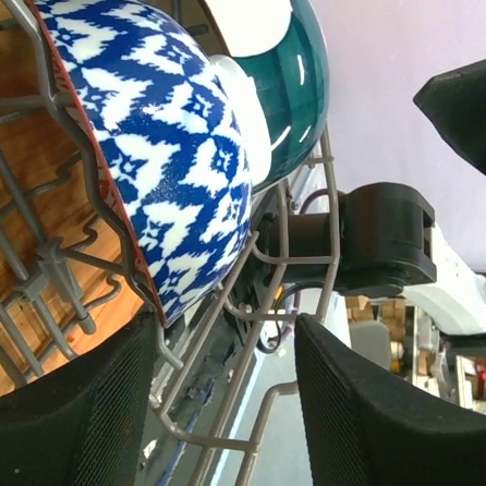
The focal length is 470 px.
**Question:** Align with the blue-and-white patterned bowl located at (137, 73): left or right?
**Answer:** Left.

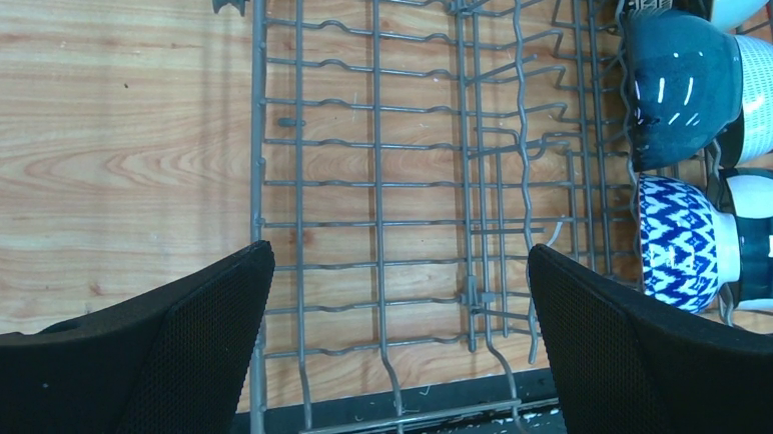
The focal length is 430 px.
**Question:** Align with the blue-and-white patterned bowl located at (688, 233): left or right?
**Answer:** Right.

